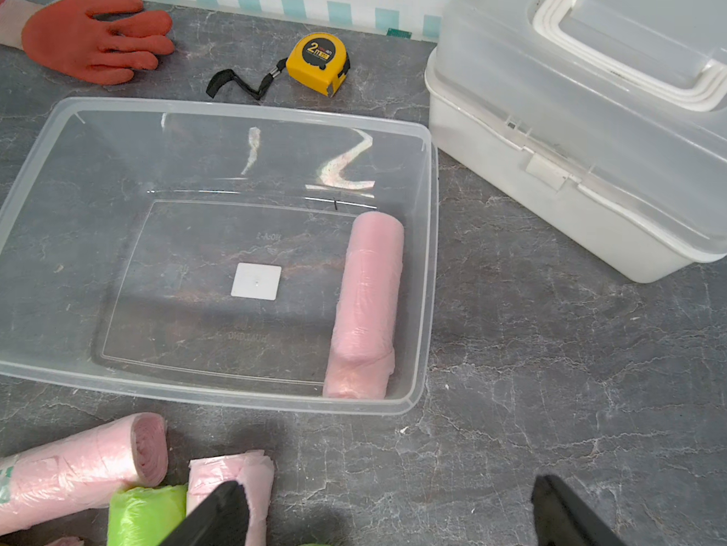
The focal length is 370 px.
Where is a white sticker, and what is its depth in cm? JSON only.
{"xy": [255, 280], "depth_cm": 33.6}
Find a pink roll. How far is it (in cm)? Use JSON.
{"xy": [368, 299], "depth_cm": 28.3}
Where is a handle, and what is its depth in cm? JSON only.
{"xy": [632, 67], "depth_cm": 24.9}
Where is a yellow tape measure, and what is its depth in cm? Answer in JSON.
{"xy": [317, 63], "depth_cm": 39.1}
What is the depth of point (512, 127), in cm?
29.8
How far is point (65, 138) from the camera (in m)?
0.292
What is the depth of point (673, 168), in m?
0.243
